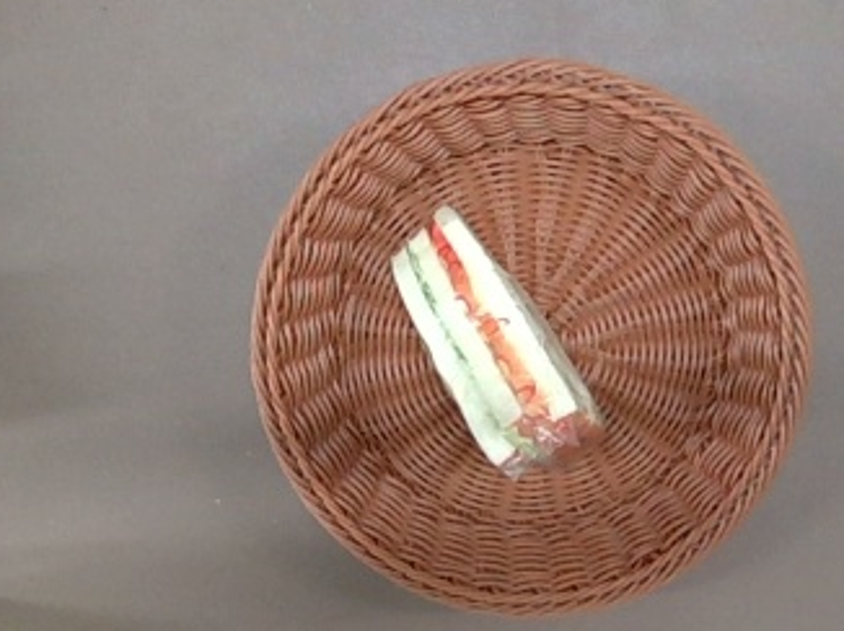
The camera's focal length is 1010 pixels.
Measured across, the basket at [645, 236] comes to 29.1 centimeters.
In camera coordinates, the basket at [645, 236] has a depth of 55.1 centimeters.
